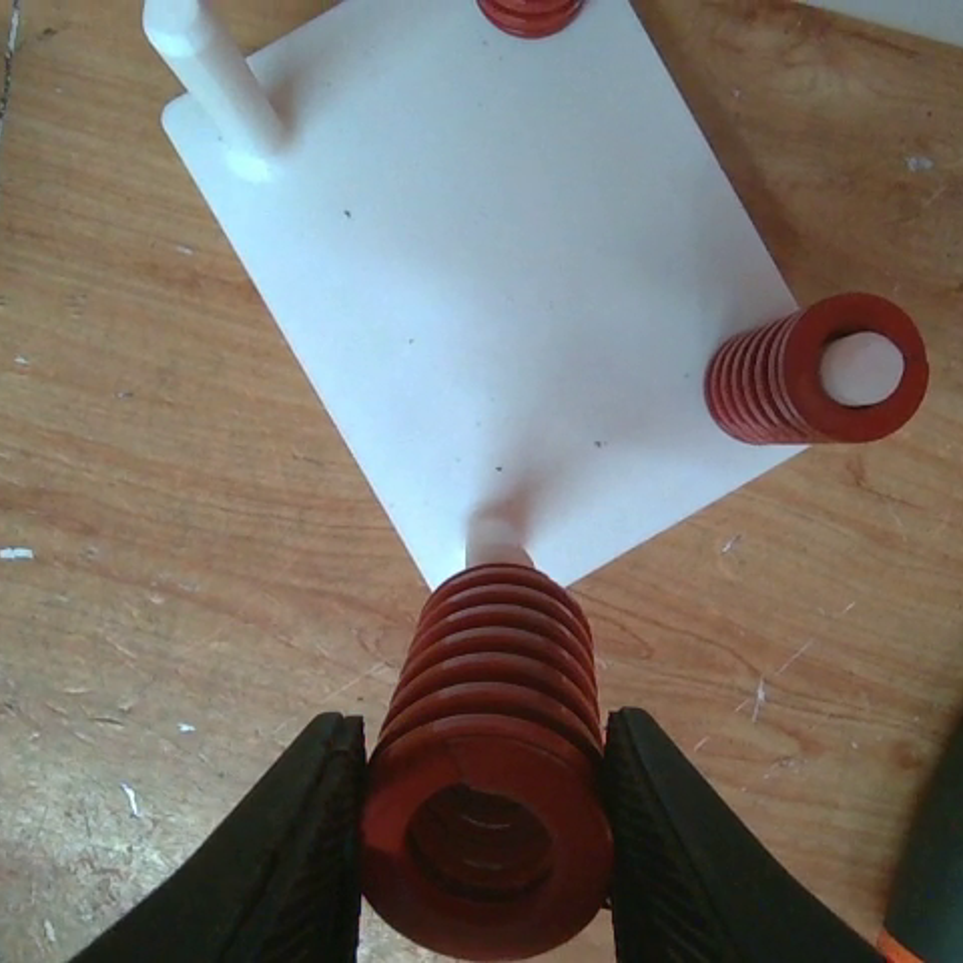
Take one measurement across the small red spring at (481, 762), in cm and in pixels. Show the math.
Actual size ≈ 2.5 cm
Edge pixels: (372, 762), (598, 762)
Apparent size = 598 - 372 = 226 px
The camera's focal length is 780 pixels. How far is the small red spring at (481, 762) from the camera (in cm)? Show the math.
Distance from the camera = focal length · actual size / apparent size = 780 · 2.5 / 226 = 8.6 cm
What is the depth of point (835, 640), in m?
0.22
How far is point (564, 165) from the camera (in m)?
0.20
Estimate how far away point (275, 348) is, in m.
0.22
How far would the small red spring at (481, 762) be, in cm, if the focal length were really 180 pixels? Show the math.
Distance from the camera = focal length · actual size / apparent size = 180 · 2.5 / 226 = 2.0 cm
